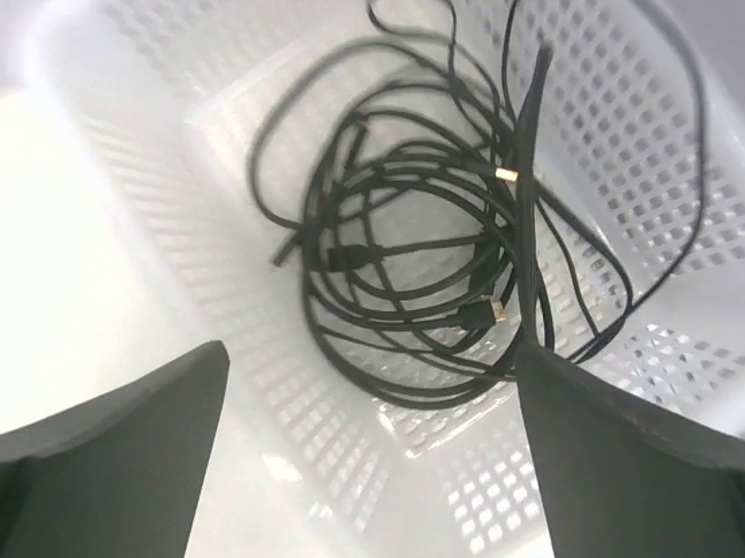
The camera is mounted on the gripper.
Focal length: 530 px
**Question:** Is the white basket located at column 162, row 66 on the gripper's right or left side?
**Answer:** left

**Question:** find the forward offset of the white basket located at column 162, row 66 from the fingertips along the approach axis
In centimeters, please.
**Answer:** 22.3 centimeters

